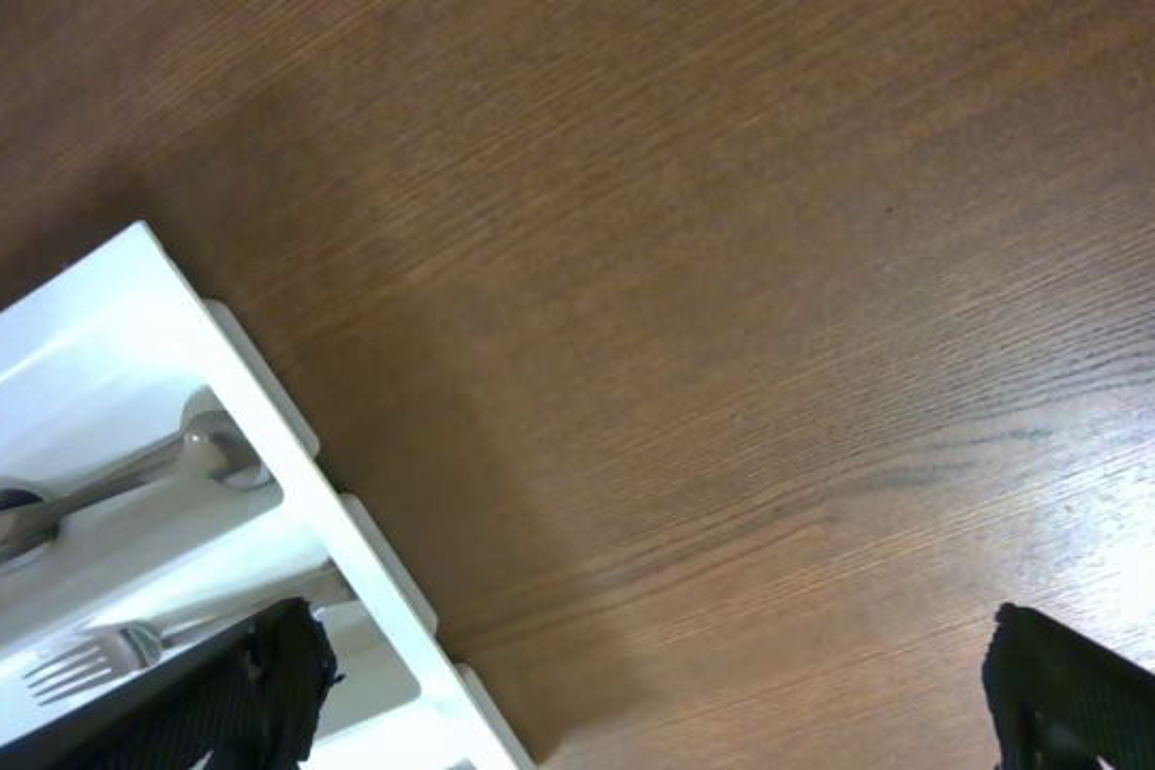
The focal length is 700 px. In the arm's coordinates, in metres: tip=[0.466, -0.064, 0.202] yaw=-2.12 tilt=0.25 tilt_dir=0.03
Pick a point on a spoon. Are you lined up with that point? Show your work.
Spoon: pixel (210, 452)
Where the gripper would land: (722, 358)
Gap right in the image: about -0.233 m
Gap up in the image: about -0.048 m
Image right, in the arm's axes = (cos(yaw), sin(yaw)) = (cos(-2.12), sin(-2.12)) = (-0.522, -0.853)
Image up, in the arm's axes = (-sin(yaw), cos(yaw)) = (0.853, -0.522)
Move = gap right * image right + gap up * image up = -0.233 * (-0.522, -0.853) + (-0.048) * (0.853, -0.522) = (0.081, 0.224) m
Target = tip + move = (0.466, -0.064) + (0.081, 0.224) = (0.547, 0.160) m
Distance to move = sqrt(0.081^2 + 0.224^2) = 0.238 m
Lined up (within 0.02 m)? 0.238 >= 0.02, so no
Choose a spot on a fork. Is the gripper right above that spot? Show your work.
Fork: pixel (125, 649)
Where the gripper would land: (722, 358)
Gap right in the image: about -0.284 m
Gap up in the image: about -0.147 m
Image right, in the arm's axes = (cos(yaw), sin(yaw)) = (cos(-2.12), sin(-2.12)) = (-0.522, -0.853)
Image up, in the arm's axes = (-sin(yaw), cos(yaw)) = (0.853, -0.522)
Move = gap right * image right + gap up * image up = -0.284 * (-0.522, -0.853) + (-0.147) * (0.853, -0.522) = (0.023, 0.319) m
Target = tip + move = (0.466, -0.064) + (0.023, 0.319) = (0.489, 0.255) m
Distance to move = sqrt(0.023^2 + 0.319^2) = 0.320 m
Lined up (within 0.02 m)? 0.320 >= 0.02, so no
